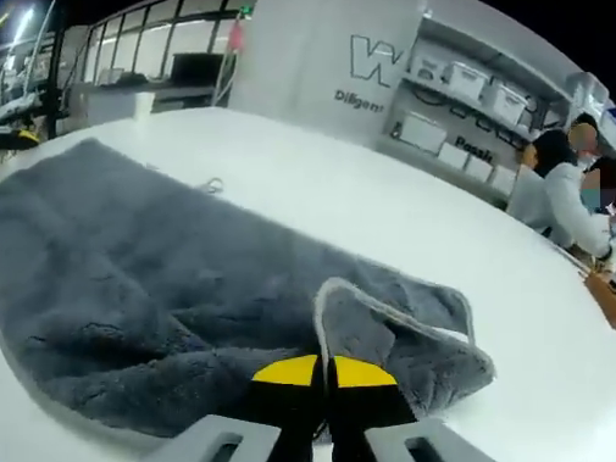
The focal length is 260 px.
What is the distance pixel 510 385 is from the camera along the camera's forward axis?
15.6 cm

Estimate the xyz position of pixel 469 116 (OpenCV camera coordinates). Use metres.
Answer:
(1.573, -1.150, 2.009)

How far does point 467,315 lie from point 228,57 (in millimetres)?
2889

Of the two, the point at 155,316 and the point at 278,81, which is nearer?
the point at 155,316

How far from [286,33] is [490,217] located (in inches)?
102.07

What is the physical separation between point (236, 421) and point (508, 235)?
75.6cm

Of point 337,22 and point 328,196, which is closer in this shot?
point 328,196

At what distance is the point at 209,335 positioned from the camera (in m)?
0.155

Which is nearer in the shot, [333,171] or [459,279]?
[459,279]

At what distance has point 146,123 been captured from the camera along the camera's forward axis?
60.2 cm

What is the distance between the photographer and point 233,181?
1.244 ft

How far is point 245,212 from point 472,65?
2.695 meters

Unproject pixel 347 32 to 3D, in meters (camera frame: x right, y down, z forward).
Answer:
(0.373, -2.019, 2.025)

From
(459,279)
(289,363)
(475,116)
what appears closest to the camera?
(289,363)

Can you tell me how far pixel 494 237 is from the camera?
505 millimetres

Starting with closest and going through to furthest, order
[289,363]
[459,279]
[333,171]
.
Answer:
[289,363] → [459,279] → [333,171]

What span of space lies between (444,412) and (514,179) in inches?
98.49

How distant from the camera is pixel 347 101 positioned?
2.377 m

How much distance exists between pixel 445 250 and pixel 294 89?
2.541 metres

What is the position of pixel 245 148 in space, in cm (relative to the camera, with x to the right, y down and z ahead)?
(-13.8, -18.4, 54.3)

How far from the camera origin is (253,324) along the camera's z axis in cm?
17.3

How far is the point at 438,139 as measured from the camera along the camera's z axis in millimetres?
1908

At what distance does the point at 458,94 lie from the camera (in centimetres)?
149.9
